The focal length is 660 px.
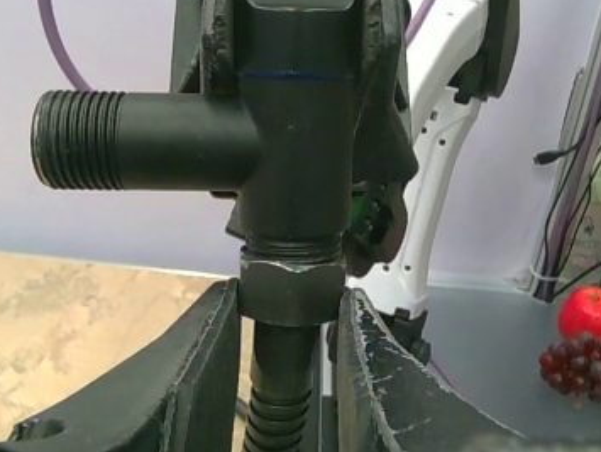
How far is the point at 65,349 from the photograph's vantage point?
0.720m

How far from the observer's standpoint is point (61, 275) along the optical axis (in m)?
0.842

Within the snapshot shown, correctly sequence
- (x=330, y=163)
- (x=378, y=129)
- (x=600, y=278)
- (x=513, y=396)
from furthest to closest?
(x=600, y=278), (x=513, y=396), (x=378, y=129), (x=330, y=163)

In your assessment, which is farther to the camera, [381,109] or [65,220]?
[65,220]

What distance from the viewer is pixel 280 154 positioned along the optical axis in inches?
5.05

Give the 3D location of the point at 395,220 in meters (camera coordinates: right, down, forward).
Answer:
(0.050, -0.003, 0.348)

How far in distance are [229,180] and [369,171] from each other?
59mm

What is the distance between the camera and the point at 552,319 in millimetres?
843

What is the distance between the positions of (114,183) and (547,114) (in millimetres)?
760

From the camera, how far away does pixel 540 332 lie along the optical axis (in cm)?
81.4

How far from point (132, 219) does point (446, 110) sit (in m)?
0.518

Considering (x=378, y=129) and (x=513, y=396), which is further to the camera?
(x=513, y=396)

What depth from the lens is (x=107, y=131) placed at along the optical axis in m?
0.128

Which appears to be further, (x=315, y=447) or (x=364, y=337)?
(x=315, y=447)

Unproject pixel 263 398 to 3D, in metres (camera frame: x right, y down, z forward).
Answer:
(-0.008, 0.037, 0.145)

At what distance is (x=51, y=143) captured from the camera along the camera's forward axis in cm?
12.8

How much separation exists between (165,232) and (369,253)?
603mm

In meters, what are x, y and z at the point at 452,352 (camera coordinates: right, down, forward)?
(0.176, 0.146, 0.764)

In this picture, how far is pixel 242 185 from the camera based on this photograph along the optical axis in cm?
13.3

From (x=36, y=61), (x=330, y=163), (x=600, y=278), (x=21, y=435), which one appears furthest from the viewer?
(x=600, y=278)

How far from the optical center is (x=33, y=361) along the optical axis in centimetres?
70.0

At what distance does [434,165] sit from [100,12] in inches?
18.26
